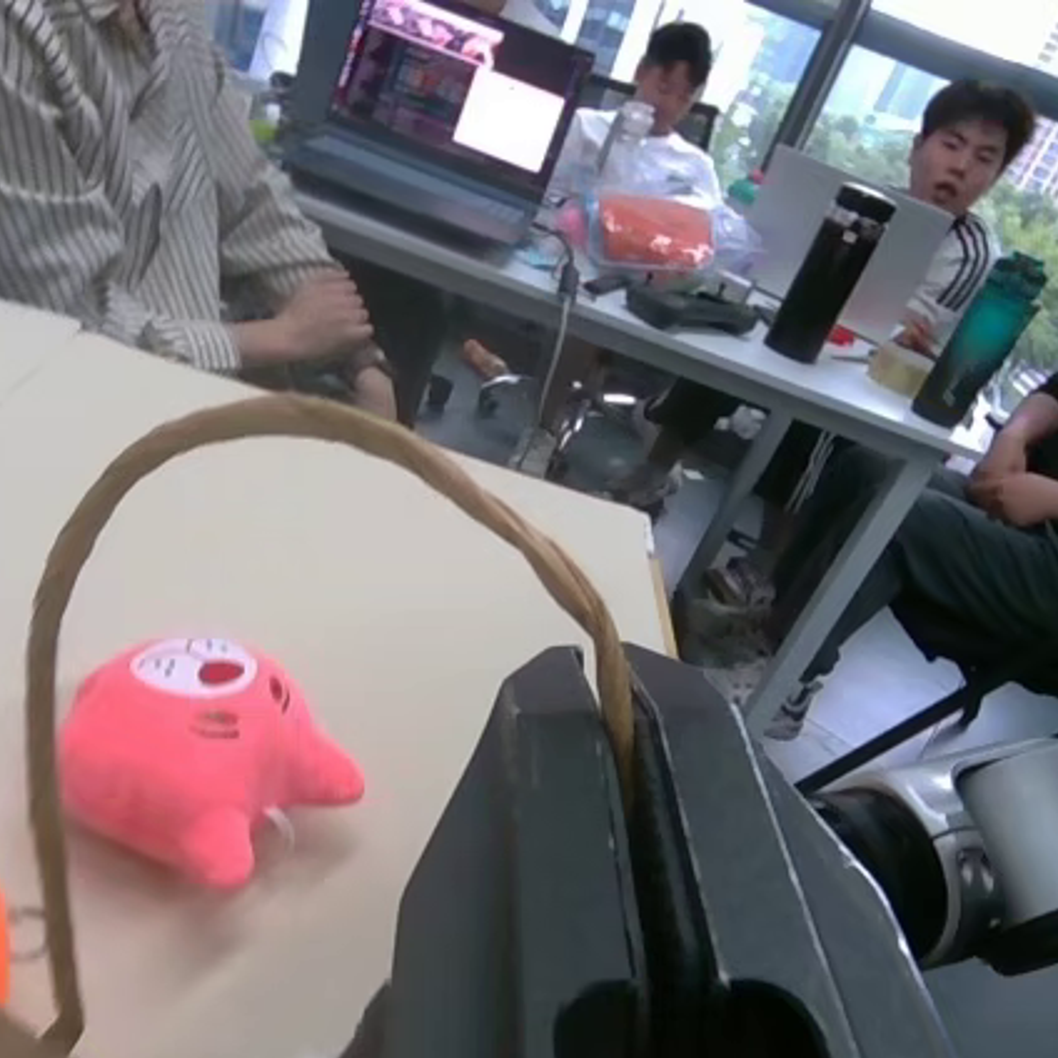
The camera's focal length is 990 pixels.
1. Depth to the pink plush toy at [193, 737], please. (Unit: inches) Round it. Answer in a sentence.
Relative to the camera, the pink plush toy at [193, 737] sits at a depth of 13 inches.
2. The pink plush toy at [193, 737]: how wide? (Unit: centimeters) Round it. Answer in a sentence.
A grasp on the pink plush toy at [193, 737] requires a jaw opening of about 9 centimeters.
